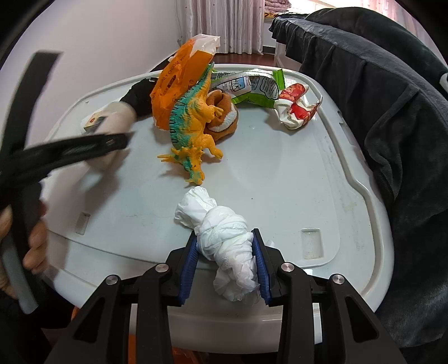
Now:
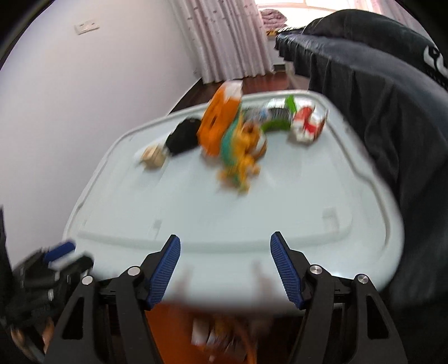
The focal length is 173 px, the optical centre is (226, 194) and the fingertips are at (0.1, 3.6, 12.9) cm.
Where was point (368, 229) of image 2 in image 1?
[357, 254]
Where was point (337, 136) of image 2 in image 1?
[330, 129]
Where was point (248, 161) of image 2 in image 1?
[207, 140]
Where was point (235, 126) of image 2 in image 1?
[197, 91]
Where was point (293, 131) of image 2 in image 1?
[277, 111]
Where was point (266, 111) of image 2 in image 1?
[246, 79]
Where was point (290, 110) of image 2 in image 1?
[276, 84]
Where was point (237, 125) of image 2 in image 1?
[201, 89]
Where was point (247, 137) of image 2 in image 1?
[211, 107]
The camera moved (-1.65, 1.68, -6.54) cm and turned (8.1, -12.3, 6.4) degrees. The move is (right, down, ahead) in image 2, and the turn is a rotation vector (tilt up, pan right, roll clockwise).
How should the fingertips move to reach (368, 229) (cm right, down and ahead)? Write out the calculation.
Same point in image 1: (357, 254)
Lens distortion: large, but it mostly cancels out here
Without the rotation = (357, 254) rotated by (-8.1, 12.3, -6.4) degrees = (451, 279)
Disparity in x = 451 - 368 = 83 px
Pixels from centre = 451 - 226 = 225 px
Depth = (focal length * move right - pixels from centre * move ahead) / disparity = (173 * (-1.65) - 225 * (-6.54)) / 83 = (-285.45 - (-1471.5)) / 83 = 1186.05 / 83 = 14.3 cm
Right of the camera ~ 16.2 cm
Down from the camera ~ 4.0 cm
Offset = (right, down, depth) - fingertips = (16.2, 4.0, 14.3) - (0.1, 3.6, 12.9) = (16.1, 0.4, 1.4) cm
Between the fingers? no
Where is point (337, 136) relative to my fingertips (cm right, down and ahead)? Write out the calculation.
Same point in image 1: (330, 129)
Lens distortion: too large to triangulate
Estimated depth ~ 23.8 cm
Right of the camera ~ 19.1 cm
Down from the camera ~ -10.0 cm
Offset = (right, down, depth) - fingertips = (19.1, -10.0, 23.8) - (0.1, 3.6, 12.9) = (19.0, -13.6, 10.9) cm
Between the fingers? no
